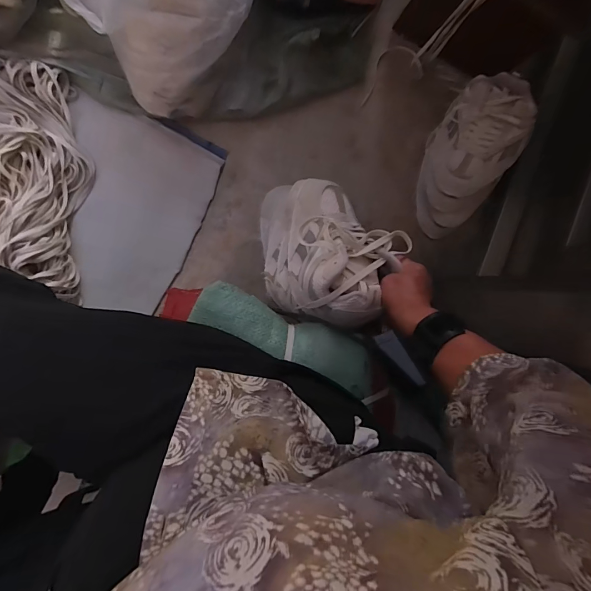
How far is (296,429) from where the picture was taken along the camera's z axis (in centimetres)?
27.7

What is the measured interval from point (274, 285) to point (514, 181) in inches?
25.41

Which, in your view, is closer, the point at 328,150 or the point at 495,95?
the point at 495,95

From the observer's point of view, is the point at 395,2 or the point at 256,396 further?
the point at 395,2

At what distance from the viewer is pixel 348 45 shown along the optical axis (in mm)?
783

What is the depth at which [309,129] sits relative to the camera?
30.94 inches

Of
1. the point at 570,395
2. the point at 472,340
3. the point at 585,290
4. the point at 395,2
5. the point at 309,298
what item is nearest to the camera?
the point at 570,395

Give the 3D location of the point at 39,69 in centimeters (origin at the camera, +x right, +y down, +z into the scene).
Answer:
(-43.6, -38.5, 65.3)

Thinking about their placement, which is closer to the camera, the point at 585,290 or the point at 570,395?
the point at 570,395

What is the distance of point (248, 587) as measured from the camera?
0.16m

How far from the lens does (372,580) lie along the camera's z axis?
14.2 centimetres

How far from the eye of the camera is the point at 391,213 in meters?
0.82

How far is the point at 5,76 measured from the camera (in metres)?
0.65

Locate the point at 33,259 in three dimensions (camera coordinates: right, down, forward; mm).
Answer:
(-428, -58, 626)

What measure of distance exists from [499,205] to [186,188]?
658 mm

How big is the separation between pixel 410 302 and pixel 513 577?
1.090 feet

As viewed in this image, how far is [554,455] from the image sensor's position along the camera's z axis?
199 mm

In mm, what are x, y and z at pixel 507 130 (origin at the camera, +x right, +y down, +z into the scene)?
(385, -299, 697)

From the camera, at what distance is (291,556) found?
164 mm

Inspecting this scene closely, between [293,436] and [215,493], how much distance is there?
0.06m

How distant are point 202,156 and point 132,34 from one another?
213 millimetres

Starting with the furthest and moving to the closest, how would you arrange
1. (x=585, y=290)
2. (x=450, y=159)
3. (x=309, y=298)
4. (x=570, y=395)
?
(x=450, y=159)
(x=585, y=290)
(x=309, y=298)
(x=570, y=395)

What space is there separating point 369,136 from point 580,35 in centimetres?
47.8
